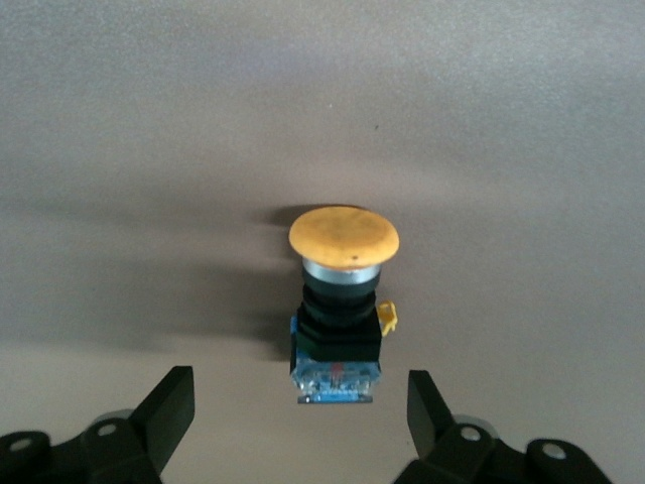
Prompt: To aim at the button at (341, 303), where should the TCP go, across and up or down, in m?
Response: 0.016 right, 0.044 up

